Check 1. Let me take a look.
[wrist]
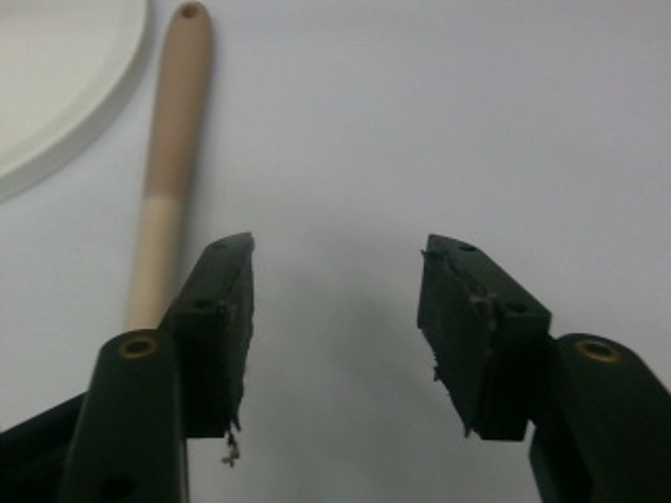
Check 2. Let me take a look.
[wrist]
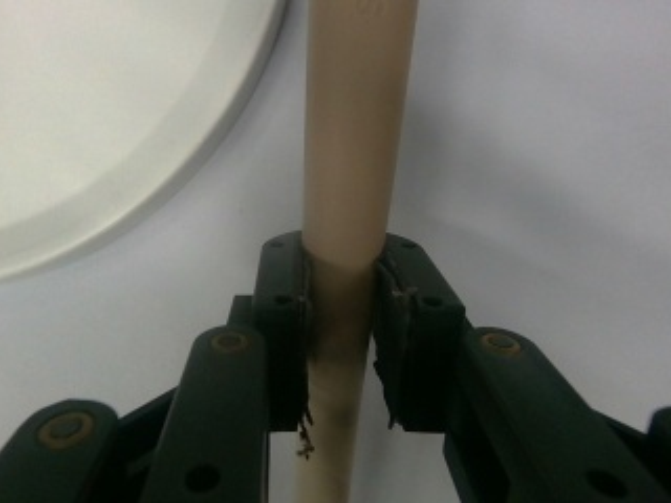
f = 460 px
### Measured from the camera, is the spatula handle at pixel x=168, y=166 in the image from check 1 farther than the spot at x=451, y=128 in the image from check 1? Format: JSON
{"estimate": false}

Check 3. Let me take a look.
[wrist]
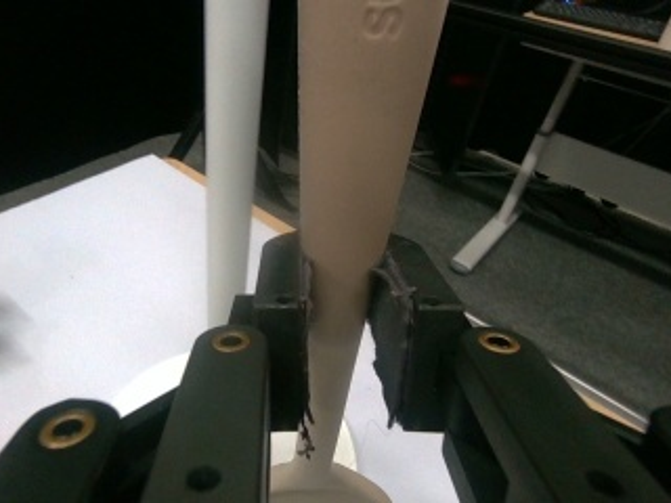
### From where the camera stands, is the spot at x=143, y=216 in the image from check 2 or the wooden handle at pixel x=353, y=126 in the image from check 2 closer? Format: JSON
{"estimate": "wooden handle at pixel x=353, y=126 in the image from check 2"}

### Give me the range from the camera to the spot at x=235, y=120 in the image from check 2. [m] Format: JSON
{"estimate_m": 0.125}

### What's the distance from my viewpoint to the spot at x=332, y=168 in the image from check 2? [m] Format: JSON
{"estimate_m": 0.078}

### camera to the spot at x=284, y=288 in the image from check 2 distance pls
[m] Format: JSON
{"estimate_m": 0.079}

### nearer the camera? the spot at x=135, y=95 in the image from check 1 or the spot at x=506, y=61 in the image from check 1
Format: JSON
{"estimate": "spot at x=135, y=95 in the image from check 1"}

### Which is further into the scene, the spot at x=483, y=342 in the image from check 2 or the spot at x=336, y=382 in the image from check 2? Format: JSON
{"estimate": "spot at x=336, y=382 in the image from check 2"}

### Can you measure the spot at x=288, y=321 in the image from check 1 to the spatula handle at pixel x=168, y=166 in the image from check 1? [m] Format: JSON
{"estimate_m": 0.074}

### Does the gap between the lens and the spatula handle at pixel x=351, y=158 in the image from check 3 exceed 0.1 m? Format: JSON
{"estimate": false}

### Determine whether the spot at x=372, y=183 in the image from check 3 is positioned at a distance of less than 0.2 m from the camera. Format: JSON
{"estimate": true}

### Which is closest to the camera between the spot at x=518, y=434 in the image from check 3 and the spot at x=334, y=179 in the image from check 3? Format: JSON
{"estimate": "spot at x=518, y=434 in the image from check 3"}

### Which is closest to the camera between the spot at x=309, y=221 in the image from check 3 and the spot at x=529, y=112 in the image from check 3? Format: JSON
{"estimate": "spot at x=309, y=221 in the image from check 3"}

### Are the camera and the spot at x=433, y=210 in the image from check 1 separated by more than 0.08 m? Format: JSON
{"estimate": true}

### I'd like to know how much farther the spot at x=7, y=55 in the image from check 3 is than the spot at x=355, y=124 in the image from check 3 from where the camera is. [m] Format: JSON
{"estimate_m": 0.984}

